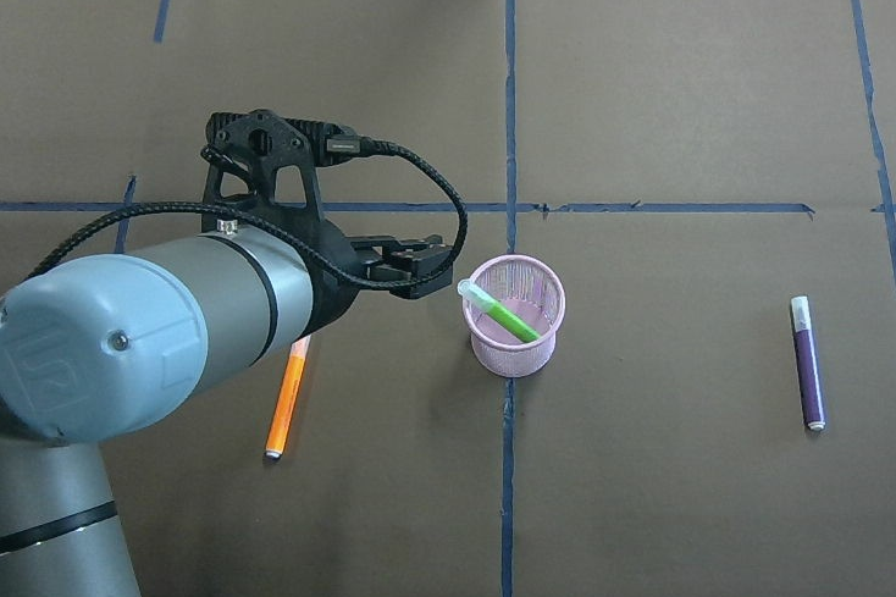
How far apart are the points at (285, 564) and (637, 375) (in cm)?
37.0
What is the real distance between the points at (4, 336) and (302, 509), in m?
0.470
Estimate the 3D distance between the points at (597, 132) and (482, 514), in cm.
42.6
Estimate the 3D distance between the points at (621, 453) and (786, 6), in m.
0.562
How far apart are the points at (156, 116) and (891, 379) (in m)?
0.816
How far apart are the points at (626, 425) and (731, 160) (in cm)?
31.9
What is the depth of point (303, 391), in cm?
81.9
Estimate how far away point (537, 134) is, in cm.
93.2
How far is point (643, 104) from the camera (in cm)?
94.4
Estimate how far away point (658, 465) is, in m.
0.805
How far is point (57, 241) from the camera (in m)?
0.881
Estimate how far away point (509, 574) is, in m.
0.769
